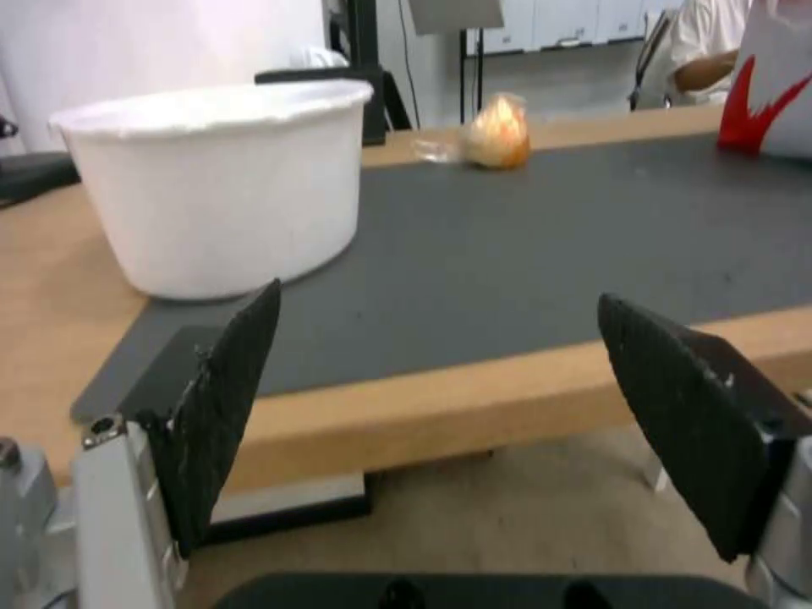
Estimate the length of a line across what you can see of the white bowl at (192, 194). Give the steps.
Real size ≈ 17.7 cm
Opposite edges: (93, 204), (358, 179)
Apparent size = √((358 − 93)² + (204 − 179)²) = 266 px
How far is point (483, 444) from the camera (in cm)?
20.3
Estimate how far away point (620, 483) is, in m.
1.17
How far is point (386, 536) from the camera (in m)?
1.09
